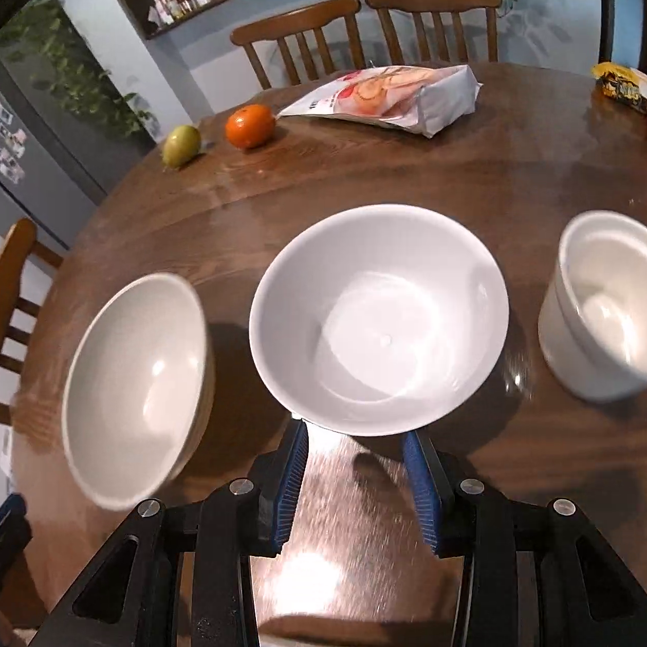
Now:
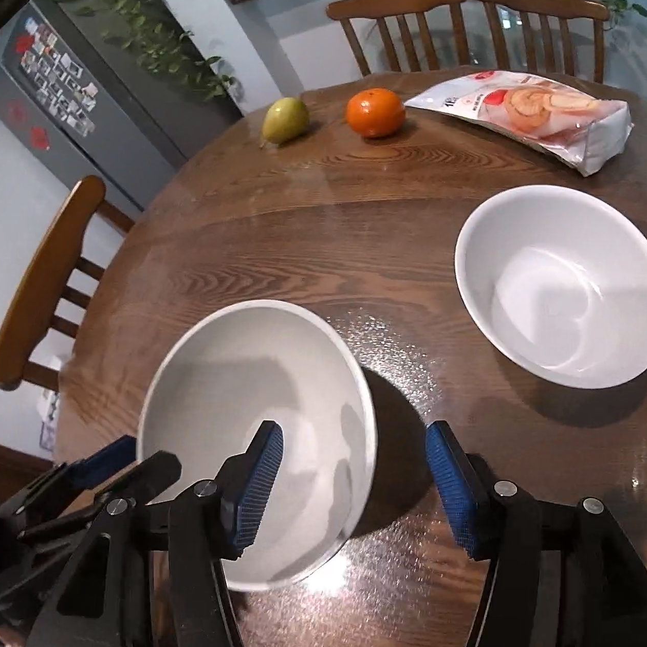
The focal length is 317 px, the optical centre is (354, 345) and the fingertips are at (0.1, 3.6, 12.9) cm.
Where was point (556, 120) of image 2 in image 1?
[391, 95]
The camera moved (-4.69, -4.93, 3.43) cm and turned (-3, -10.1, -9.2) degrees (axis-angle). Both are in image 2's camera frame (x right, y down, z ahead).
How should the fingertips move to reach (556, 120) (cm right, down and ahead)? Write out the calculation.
In image 1: (391, 95)
Lens distortion: too large to triangulate
Depth by eye ≈ 15.6 cm
Right of the camera ≈ 15.2 cm
Down from the camera ≈ -16.9 cm
From the fingertips = (right, down, depth) − fingertips = (15.2, -16.9, 15.6) − (0.1, 3.6, 12.9) = (15.1, -20.5, 2.7) cm
If I closed now, would that point be between the fingertips? no
